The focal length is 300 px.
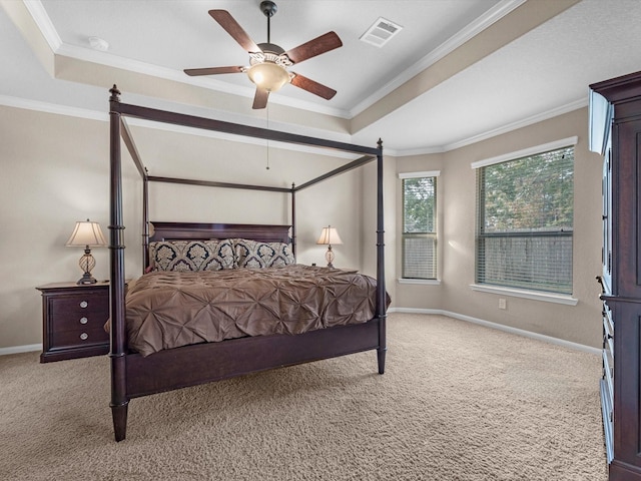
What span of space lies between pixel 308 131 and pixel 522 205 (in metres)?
2.81

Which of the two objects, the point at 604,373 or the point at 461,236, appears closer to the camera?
the point at 604,373

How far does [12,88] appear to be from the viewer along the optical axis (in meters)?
2.90

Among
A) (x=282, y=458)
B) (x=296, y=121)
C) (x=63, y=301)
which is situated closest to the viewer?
(x=282, y=458)

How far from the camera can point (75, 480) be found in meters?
1.39

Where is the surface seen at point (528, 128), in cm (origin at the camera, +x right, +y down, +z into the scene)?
(247, -133, 362)

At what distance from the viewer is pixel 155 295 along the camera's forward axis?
1759 mm

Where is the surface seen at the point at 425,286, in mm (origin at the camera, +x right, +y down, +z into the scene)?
(1644, 716, 4773)

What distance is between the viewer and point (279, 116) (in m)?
3.65

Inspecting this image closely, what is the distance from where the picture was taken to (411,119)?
3.59m

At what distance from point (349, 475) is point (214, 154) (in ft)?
12.4

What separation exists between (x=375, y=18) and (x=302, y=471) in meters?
3.04

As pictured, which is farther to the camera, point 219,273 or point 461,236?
point 461,236

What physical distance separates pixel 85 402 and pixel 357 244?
150 inches

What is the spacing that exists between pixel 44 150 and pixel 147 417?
3042 millimetres

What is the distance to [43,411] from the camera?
199cm

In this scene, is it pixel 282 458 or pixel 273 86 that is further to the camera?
pixel 273 86

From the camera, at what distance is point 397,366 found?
2.72m

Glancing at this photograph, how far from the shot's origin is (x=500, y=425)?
1.83m

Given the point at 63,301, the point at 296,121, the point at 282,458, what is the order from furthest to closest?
the point at 296,121
the point at 63,301
the point at 282,458

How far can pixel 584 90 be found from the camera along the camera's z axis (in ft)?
9.56

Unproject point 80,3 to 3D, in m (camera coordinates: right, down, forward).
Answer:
(-1.78, -1.75, 2.25)

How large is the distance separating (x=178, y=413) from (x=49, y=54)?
10.3 feet
